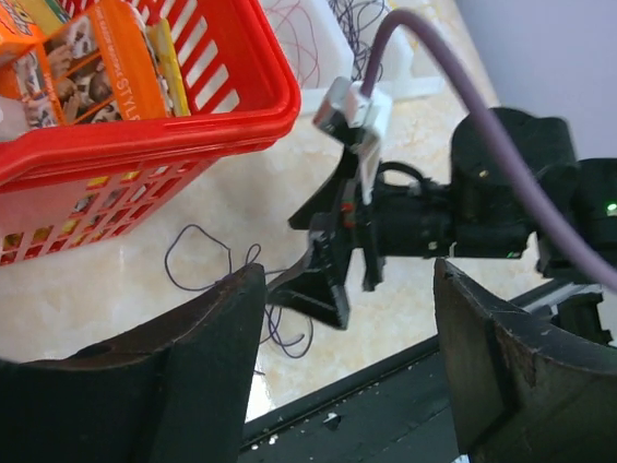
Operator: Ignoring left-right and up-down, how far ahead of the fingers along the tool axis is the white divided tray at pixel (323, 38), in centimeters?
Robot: About 41.5 cm, forward only.
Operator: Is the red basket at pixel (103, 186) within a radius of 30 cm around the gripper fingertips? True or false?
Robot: True.
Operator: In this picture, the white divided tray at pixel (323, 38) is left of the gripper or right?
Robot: My answer: left.
